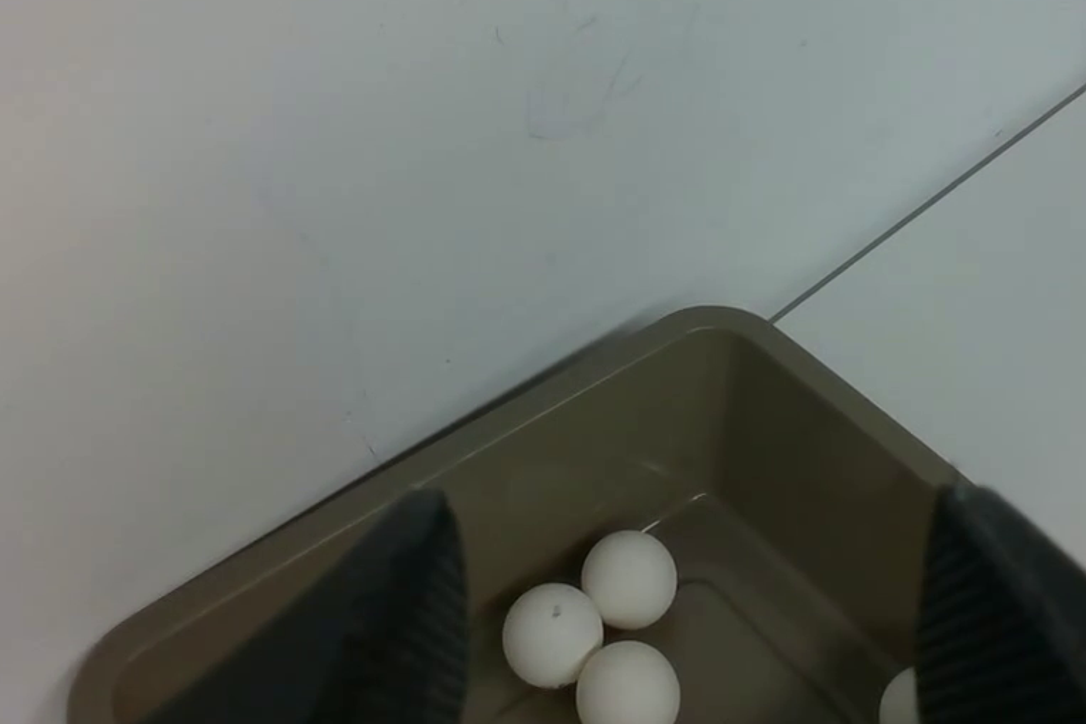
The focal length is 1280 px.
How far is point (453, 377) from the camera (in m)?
0.518
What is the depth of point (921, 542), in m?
0.516
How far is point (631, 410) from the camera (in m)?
0.555
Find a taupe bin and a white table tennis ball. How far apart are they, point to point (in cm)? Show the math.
Taupe bin: pixel (700, 437), depth ≈ 59.2 cm
White table tennis ball: pixel (632, 576), depth ≈ 53.3 cm
Offset in the image plane ≈ 5.8 cm
Depth offset = 59.2 - 53.3 = 5.9 cm
Total distance = sqrt(offset in the image plane^2 + depth offset^2) = sqrt(5.8^2 + 5.9^2) = 8.3 cm
